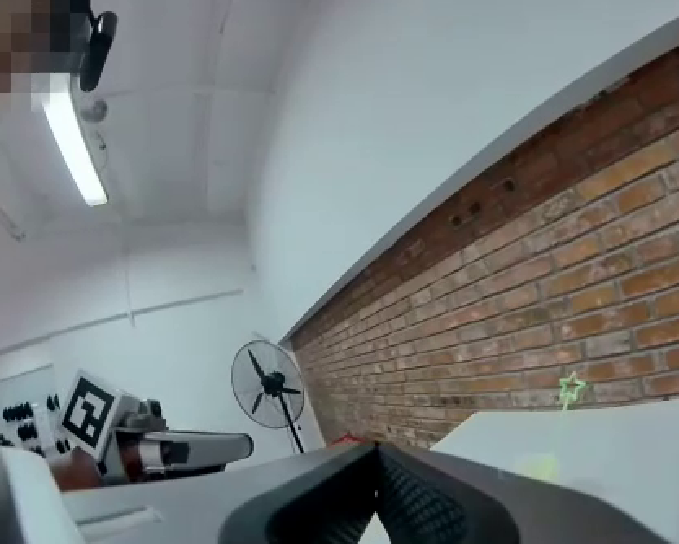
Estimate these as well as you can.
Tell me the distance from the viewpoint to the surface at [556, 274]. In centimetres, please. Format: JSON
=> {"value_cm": 47.4}
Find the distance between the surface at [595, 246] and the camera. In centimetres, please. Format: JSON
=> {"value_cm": 39.0}
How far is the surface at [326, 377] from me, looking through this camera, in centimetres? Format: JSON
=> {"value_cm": 190.7}
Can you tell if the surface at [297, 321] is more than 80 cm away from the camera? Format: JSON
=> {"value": true}
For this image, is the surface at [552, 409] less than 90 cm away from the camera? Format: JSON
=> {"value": true}
